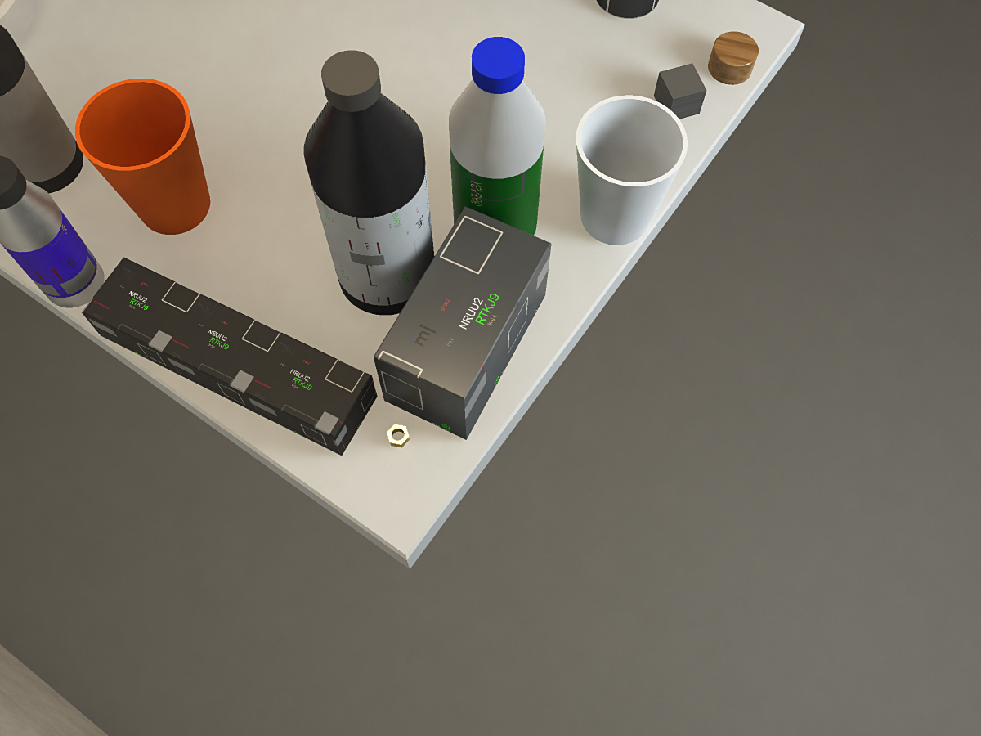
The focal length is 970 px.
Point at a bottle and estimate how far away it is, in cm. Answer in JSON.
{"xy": [498, 138], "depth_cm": 57.3}
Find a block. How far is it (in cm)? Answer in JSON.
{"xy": [681, 91], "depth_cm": 73.0}
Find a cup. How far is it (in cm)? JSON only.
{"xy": [141, 137], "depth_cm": 68.7}
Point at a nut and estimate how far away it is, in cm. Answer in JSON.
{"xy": [398, 429], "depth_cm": 64.4}
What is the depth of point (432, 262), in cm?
61.7
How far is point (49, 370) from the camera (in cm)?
148.5
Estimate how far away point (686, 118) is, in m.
0.754
